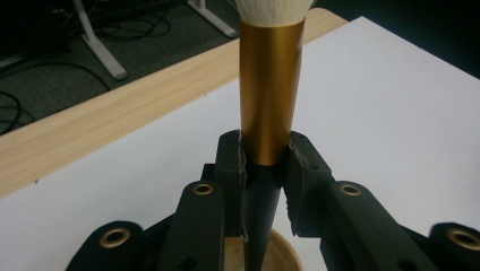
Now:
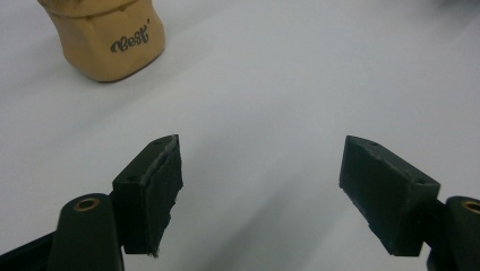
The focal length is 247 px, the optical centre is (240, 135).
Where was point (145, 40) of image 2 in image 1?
out of view
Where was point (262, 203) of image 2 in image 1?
out of view
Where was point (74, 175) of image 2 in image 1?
out of view
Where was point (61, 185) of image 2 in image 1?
out of view
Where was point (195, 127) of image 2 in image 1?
out of view
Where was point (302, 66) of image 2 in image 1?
out of view
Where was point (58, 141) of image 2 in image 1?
out of view
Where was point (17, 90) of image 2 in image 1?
out of view
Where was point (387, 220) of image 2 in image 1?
on the gripper
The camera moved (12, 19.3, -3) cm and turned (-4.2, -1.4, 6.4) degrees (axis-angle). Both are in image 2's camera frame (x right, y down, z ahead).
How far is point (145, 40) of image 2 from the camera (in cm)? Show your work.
In image 1: out of view, so can't triangulate
Depth ≈ 20.4 cm
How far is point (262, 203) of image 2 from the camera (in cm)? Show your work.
In image 1: out of view, so can't triangulate
Depth ≈ 16.5 cm
